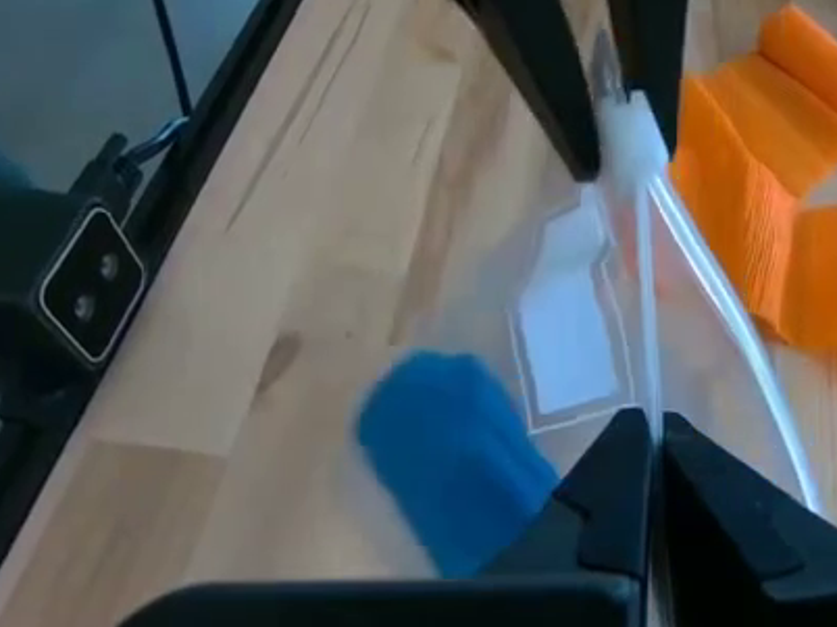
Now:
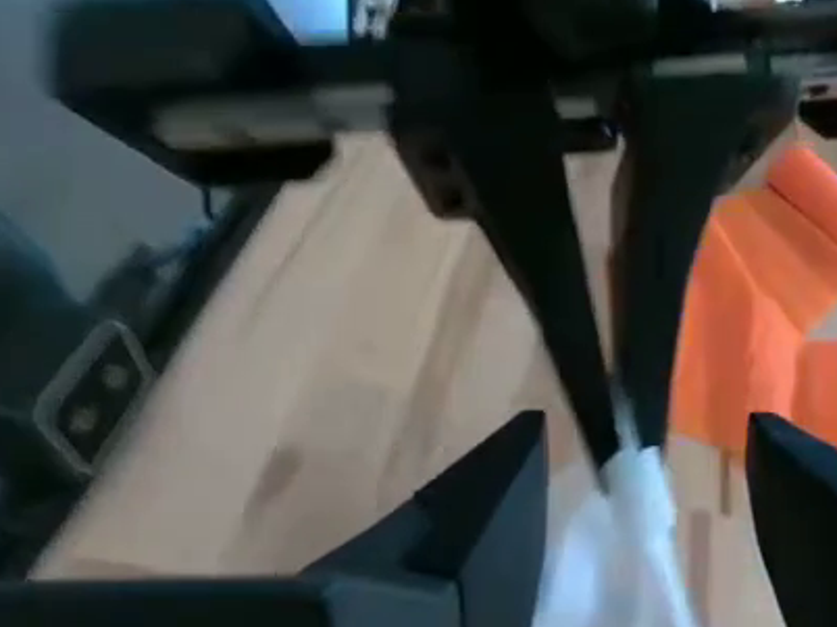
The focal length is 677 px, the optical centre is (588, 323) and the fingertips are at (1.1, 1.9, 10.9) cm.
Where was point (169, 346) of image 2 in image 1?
[161, 245]
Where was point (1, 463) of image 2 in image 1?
[6, 353]
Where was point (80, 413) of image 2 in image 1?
[79, 302]
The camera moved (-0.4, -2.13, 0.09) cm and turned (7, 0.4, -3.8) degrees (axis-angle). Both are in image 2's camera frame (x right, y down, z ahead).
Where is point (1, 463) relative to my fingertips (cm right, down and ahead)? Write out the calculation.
Same point in image 1: (6, 353)
Lens distortion: small
With the camera's turn undone = (6, 353) rotated by (-7, -0.4, 3.8) degrees = (-11, 397)
Parallax in y = 397 - 463 = -66 px
Pixels from centre = 397 - 323 = 74 px
Depth = (focal length * move down - pixels from centre * move ahead) / parallax = (677 * (-2.13) - 74 * 0.09) / (-66) = (-1442.01 - 6.66) / (-66) = -1448.67 / (-66) = 21.9 cm
Right of the camera: about -19.3 cm
Down from the camera: about 4.6 cm
Offset = (right, down, depth) - fingertips = (-19.3, 4.6, 21.9) - (1.1, 1.9, 10.9) = (-20.4, 2.7, 11.0) cm
Between the fingers? no
